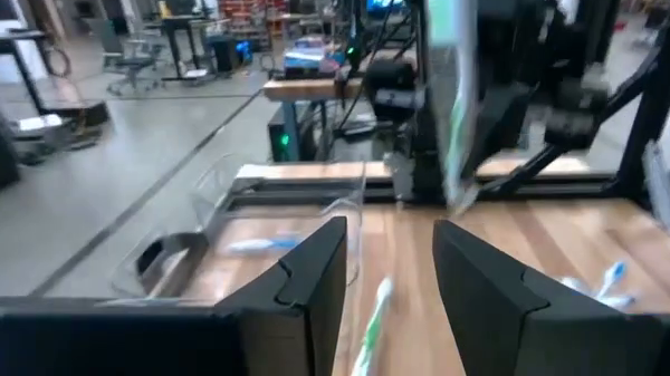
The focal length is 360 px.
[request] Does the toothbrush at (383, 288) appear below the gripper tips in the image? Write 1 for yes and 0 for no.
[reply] 1
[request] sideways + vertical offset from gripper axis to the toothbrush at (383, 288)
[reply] right: 1.9 centimetres, then down: 23.4 centimetres
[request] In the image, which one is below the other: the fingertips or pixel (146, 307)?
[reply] pixel (146, 307)
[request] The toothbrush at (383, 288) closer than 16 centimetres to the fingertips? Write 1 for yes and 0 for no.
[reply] 0
